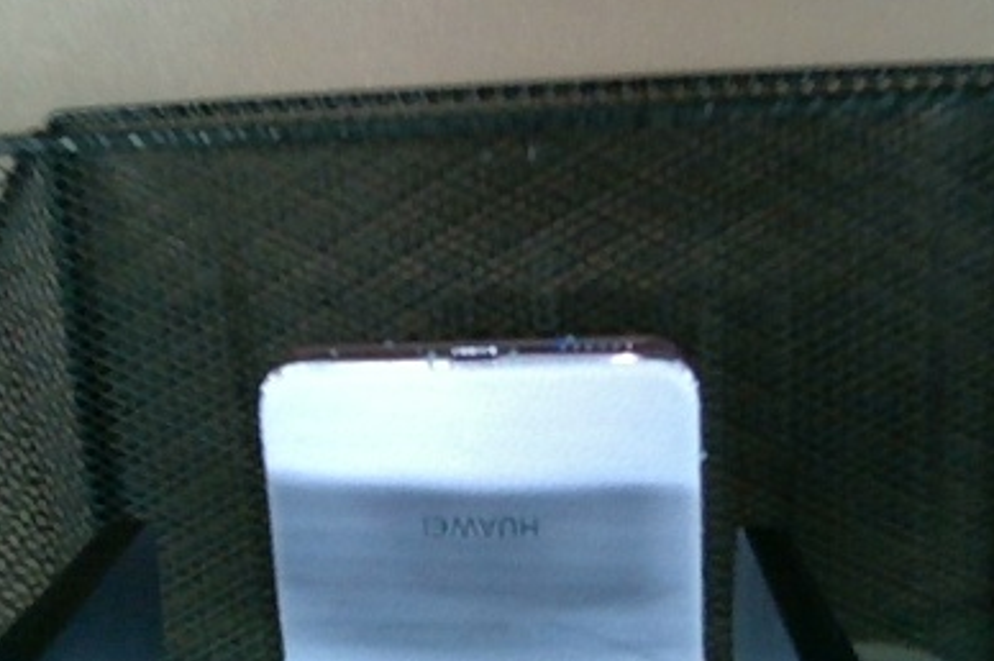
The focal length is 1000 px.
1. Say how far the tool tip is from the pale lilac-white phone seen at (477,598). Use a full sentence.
The gap between the jaw tips and the pale lilac-white phone seen at (477,598) is about 0.4 inches.
